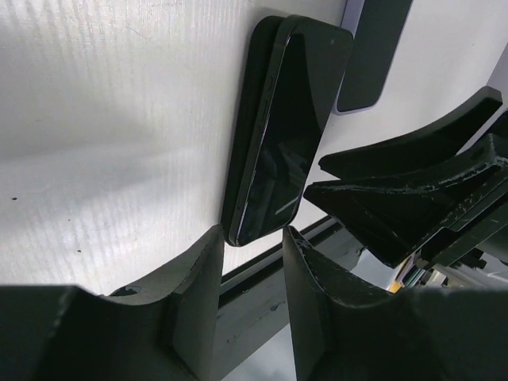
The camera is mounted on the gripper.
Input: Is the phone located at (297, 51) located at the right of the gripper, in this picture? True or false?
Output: true
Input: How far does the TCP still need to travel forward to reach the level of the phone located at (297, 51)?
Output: 8.1 centimeters
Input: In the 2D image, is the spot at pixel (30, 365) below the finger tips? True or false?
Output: true
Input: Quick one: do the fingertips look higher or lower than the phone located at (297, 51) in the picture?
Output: lower
